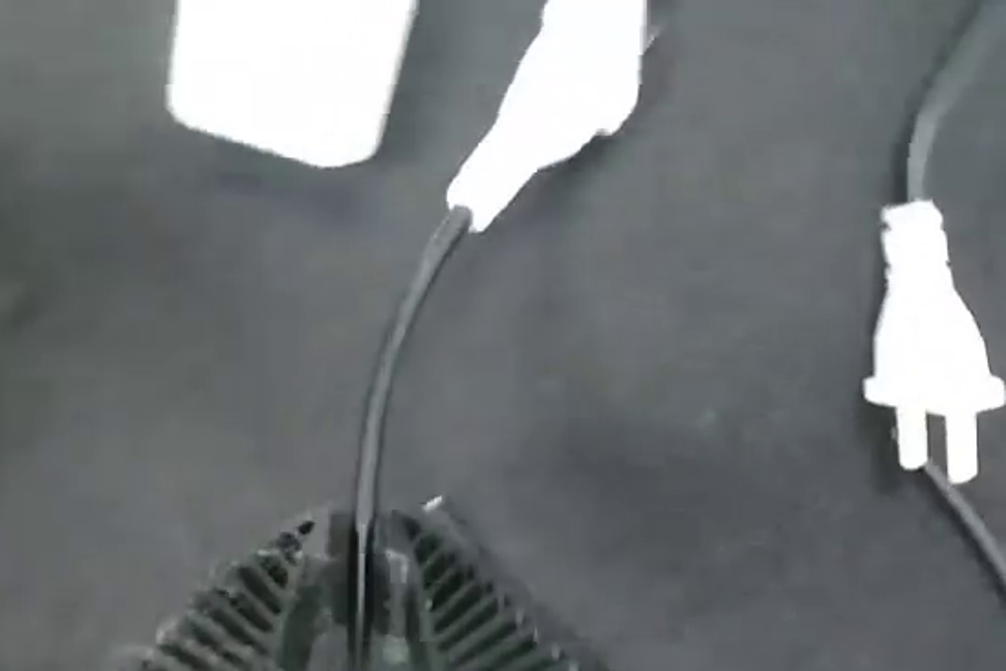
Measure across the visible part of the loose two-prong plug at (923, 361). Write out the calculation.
Real span ≈ 4.7 cm
Edge pixels: (885, 261), (968, 478)
Apparent span = √((968 - 885)² + (478 - 261)²) = 232 px
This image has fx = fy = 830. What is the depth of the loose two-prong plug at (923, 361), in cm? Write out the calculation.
Distance from the camera = focal length × real span / apparent span = 830 × 4.7 / 232 = 16.8 cm
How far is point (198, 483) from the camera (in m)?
0.189
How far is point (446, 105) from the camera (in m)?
0.157
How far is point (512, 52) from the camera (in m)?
0.154
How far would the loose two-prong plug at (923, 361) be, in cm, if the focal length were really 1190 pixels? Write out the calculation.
Distance from the camera = focal length × real span / apparent span = 1190 × 4.7 / 232 = 24.1 cm
